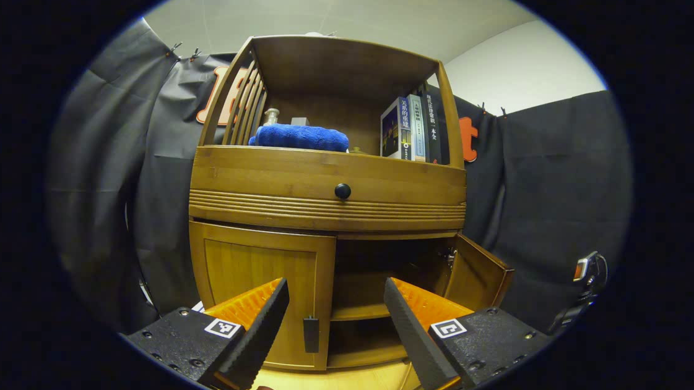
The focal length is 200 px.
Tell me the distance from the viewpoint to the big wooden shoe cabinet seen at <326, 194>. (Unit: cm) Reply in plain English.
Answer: Roughly 32.1 cm from the viewpoint.
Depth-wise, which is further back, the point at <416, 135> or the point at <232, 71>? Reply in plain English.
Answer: The point at <416, 135> is the farther one.
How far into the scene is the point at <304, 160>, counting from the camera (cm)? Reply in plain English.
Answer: Maybe 31.8 cm.
